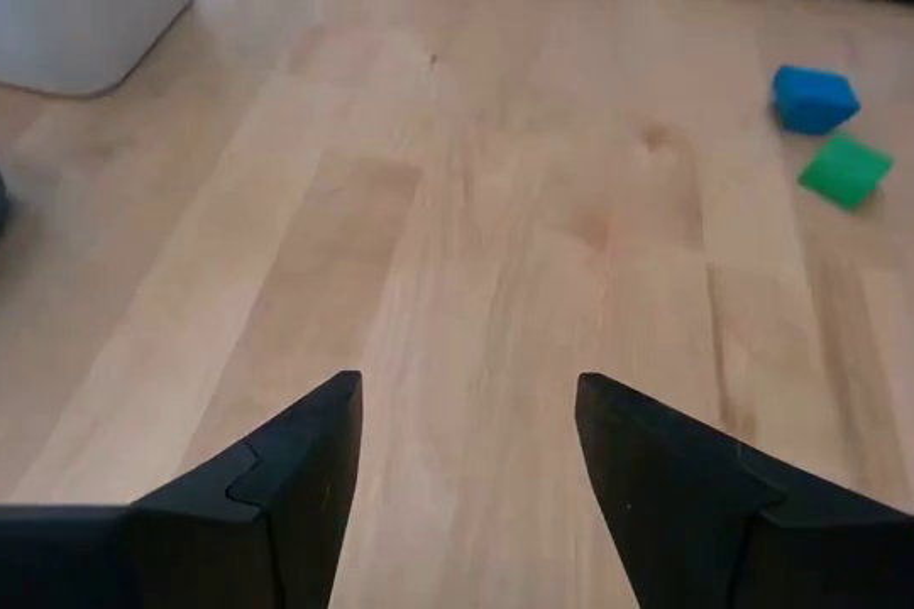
How far must the fingertips go to be at the small green block at (845, 171) in centimetres? Digits only.
=> 27.7
Alignment to the cyan block at (814, 100), two components please: lateral and vertical. Answer in centimetres. Digits only. Positive means right and up.
=> +20.4, +6.2
How far forward of the tool tip is the cyan block at (814, 100), along the tool axis in centimetres? Digits only.
=> 22.0
